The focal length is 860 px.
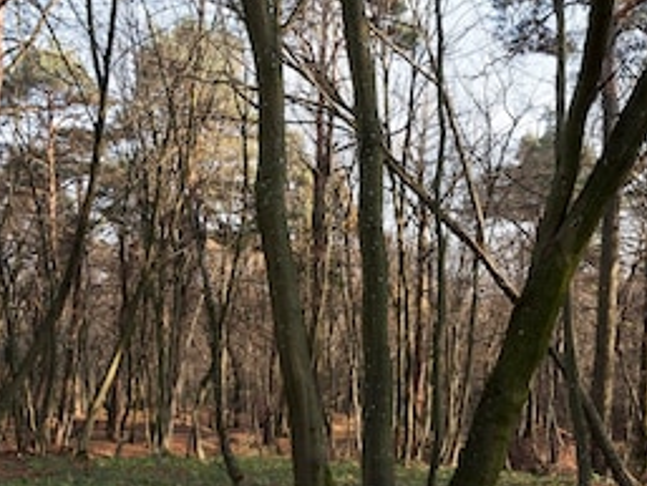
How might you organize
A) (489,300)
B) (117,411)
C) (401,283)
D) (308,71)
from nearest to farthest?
(308,71) → (401,283) → (117,411) → (489,300)

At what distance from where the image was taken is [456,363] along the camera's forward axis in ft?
74.7

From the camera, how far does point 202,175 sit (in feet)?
59.1

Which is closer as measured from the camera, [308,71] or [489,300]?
[308,71]

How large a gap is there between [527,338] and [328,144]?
11.8 m

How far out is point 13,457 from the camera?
18.0 m

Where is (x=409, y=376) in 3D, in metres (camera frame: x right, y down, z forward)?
(1.92, 2.95, 18.83)

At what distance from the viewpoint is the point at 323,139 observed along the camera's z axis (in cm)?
1629

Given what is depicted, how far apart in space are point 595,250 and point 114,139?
11871 mm

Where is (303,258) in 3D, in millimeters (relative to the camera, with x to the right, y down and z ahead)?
(-437, 370, 20449)

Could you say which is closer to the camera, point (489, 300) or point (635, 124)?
point (635, 124)

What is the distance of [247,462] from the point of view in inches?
630

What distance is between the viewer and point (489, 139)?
16.6 metres

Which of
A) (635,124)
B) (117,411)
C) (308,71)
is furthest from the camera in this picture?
(117,411)

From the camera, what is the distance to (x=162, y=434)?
18.7m

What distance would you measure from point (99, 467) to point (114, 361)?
1.89m

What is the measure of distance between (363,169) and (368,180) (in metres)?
0.10

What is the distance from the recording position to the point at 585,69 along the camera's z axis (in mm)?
4655

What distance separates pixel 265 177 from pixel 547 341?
1.96 metres

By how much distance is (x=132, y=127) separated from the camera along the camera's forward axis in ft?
58.5

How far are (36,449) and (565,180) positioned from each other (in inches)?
640

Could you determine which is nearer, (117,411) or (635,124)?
(635,124)

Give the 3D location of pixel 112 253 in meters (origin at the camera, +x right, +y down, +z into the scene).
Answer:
(-6.77, 0.35, 28.37)
